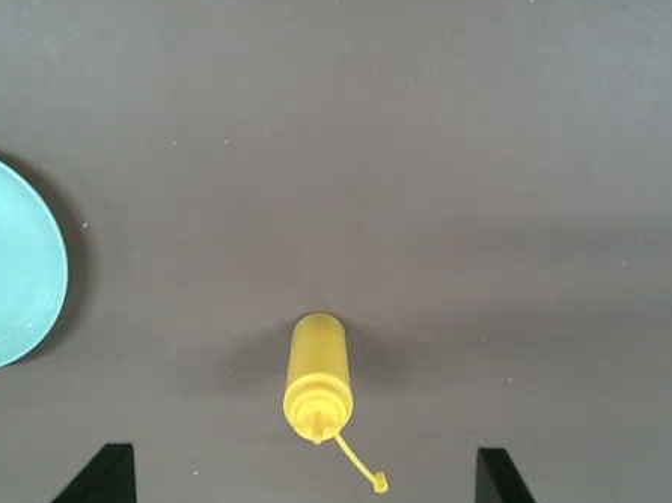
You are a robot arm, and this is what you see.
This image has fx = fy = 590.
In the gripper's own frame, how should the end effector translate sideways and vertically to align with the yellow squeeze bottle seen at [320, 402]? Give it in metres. 0.01 to the left, 0.07 down
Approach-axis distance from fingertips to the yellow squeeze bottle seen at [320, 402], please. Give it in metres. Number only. 0.21
